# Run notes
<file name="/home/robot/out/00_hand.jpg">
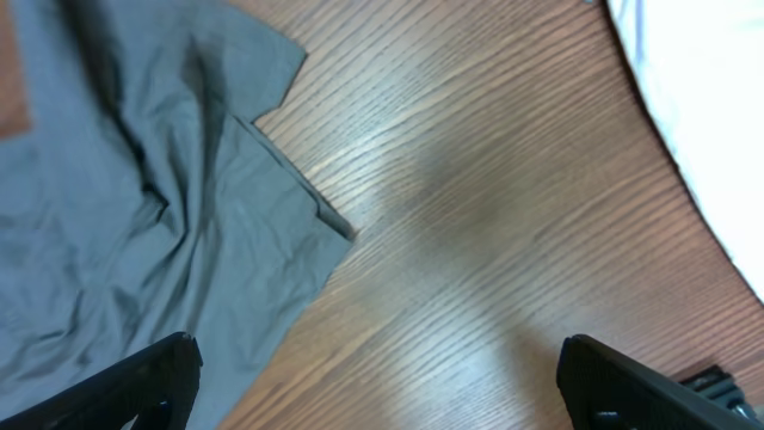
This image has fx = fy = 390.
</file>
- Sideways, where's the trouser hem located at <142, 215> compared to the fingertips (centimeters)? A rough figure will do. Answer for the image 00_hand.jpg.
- For the trouser hem located at <142, 215>: 21 centimeters to the left.
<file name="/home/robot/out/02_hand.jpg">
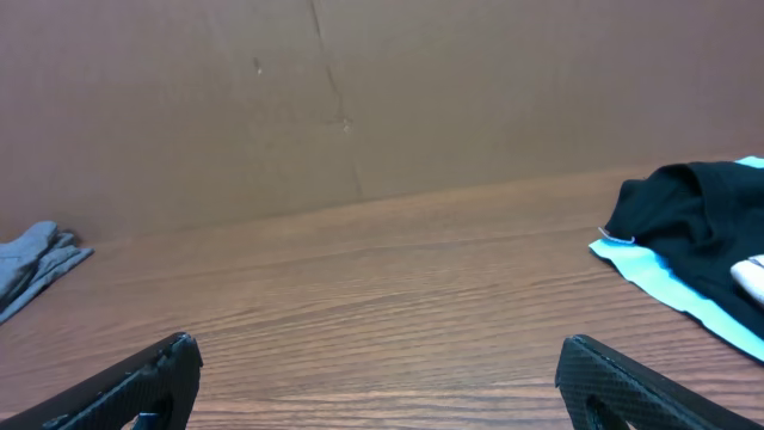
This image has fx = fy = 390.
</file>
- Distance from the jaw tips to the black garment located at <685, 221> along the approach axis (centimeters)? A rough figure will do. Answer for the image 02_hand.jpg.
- 25 centimeters ahead.
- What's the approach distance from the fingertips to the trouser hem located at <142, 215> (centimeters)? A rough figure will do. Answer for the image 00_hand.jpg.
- Roughly 24 centimeters ahead of the tips.
